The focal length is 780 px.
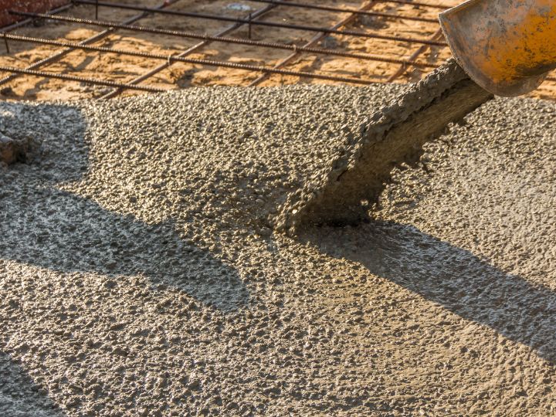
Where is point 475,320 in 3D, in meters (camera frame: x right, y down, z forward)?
(0.66, 0.38, 2.63)

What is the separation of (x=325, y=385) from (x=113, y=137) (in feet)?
6.54

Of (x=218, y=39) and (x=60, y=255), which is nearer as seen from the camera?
(x=60, y=255)

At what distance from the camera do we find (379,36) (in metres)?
5.19

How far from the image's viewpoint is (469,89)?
294cm

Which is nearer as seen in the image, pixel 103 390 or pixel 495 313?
pixel 103 390

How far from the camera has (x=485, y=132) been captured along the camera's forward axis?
3912 millimetres

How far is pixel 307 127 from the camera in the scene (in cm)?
378

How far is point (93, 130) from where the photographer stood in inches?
154

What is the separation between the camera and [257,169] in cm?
338

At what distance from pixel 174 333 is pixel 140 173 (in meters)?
1.16

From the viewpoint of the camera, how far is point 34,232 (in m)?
3.05

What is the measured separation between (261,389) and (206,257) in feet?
2.40

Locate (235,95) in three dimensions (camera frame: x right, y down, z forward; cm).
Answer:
(-23, -61, 418)

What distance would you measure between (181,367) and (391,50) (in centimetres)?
456

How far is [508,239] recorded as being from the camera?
3102 millimetres

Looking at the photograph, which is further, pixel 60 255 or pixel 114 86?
pixel 114 86

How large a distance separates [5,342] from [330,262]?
1182 mm

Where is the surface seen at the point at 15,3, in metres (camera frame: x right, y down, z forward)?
(-2.17, -1.69, 6.35)

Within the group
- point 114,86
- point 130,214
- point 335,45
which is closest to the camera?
point 130,214

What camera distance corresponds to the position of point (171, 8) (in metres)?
7.29

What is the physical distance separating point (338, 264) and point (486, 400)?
2.63 feet

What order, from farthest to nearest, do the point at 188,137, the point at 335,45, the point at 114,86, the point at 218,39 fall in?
the point at 335,45 → the point at 218,39 → the point at 114,86 → the point at 188,137
